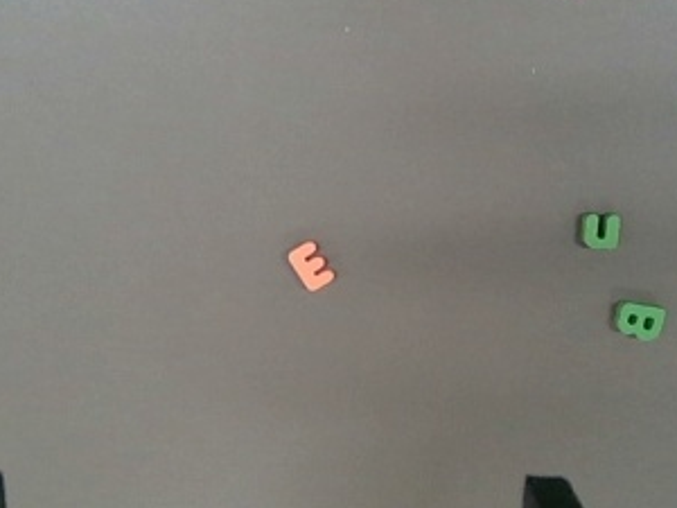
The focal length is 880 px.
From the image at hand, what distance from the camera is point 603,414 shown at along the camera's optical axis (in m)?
0.645

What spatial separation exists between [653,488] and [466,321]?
194mm

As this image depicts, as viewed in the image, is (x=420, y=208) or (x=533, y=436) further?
(x=533, y=436)

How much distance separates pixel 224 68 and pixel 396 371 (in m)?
0.244

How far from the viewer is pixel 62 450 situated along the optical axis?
2.116ft

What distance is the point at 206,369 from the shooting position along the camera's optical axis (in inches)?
24.81

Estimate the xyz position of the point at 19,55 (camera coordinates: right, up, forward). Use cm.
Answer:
(-21.2, 13.2, 56.8)

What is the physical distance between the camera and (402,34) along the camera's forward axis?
0.569 metres

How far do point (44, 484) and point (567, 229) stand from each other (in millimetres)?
422

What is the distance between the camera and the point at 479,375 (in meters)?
0.635

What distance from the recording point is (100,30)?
564 millimetres

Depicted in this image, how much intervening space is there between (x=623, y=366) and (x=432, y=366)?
13.7 cm

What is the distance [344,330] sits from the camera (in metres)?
0.624

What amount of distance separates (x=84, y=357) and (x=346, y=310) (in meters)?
0.190

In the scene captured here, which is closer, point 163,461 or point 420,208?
point 420,208

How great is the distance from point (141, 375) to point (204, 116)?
0.193 m

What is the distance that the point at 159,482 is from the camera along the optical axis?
25.72 inches

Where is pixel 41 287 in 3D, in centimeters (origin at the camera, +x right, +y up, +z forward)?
(-20.8, -2.3, 61.1)

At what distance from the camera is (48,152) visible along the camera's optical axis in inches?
23.05

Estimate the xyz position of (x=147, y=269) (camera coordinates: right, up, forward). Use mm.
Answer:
(-133, -10, 609)
